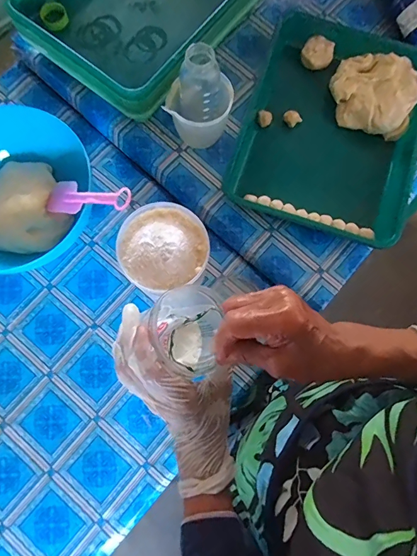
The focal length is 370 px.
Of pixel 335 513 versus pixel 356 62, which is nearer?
pixel 335 513

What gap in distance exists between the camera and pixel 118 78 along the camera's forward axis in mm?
577

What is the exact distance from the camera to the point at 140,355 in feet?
1.08

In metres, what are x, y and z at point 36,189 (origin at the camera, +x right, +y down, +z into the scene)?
(-0.260, -0.133, 0.559)

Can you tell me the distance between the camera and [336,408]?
38.5 centimetres

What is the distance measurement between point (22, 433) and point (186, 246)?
14.35 inches

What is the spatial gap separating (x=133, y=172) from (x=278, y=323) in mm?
442

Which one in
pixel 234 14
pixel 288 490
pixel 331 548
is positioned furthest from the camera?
pixel 234 14

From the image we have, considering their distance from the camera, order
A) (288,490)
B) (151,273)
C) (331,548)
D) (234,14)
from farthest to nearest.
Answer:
(234,14), (151,273), (288,490), (331,548)

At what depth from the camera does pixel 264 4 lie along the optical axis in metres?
0.66

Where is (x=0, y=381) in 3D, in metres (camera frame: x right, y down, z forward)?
(-0.311, 0.154, 0.558)

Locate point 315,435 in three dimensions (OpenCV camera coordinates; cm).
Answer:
(10.8, 15.9, 38.1)

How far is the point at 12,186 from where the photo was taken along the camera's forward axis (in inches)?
21.99

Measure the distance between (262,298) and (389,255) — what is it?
1.30 meters

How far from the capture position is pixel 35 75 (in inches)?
25.73

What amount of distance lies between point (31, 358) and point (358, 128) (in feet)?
2.07

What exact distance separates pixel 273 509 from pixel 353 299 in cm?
126.4

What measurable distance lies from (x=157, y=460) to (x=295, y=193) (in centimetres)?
48.6

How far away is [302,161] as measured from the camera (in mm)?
639

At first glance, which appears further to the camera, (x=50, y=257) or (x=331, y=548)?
(x=50, y=257)

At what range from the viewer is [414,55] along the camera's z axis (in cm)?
59.5

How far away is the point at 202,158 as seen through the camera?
60.2cm

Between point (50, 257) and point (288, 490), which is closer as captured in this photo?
point (288, 490)
